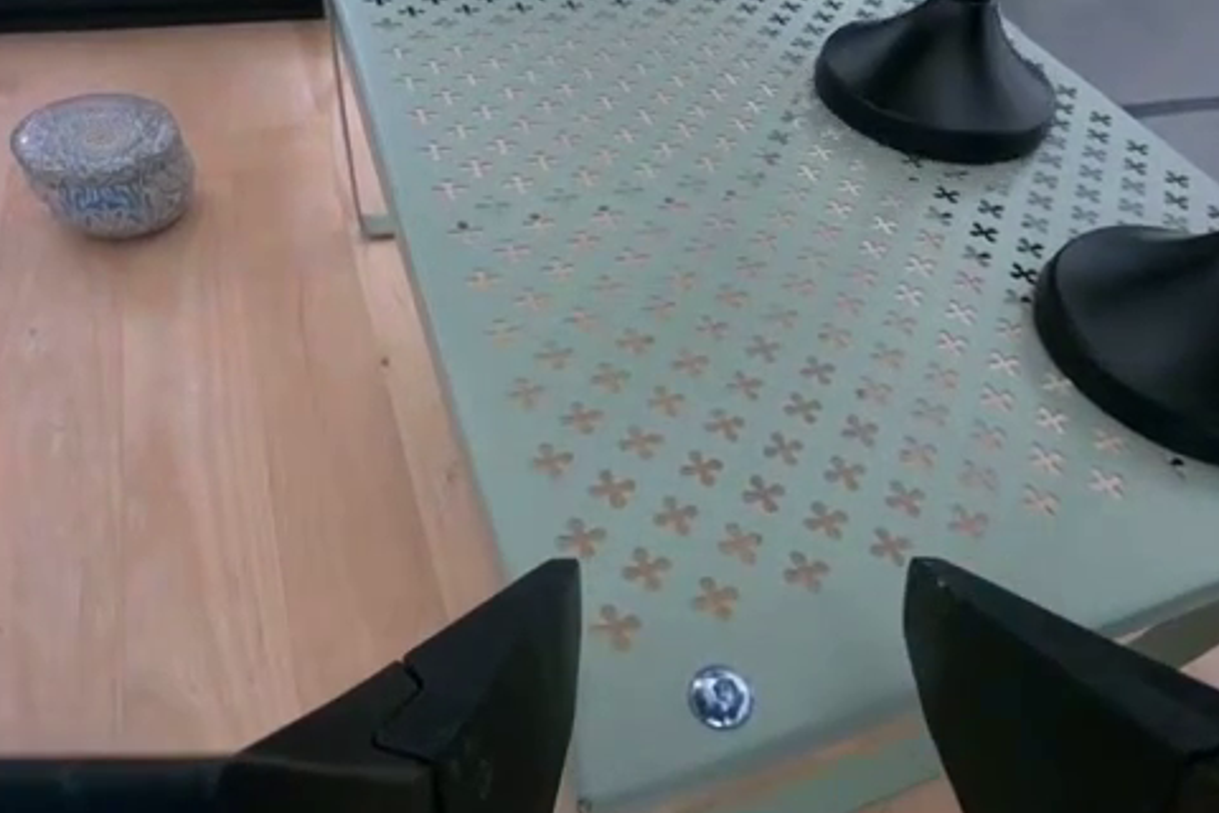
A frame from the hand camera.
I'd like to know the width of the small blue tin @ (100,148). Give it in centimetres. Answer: 5.9 centimetres
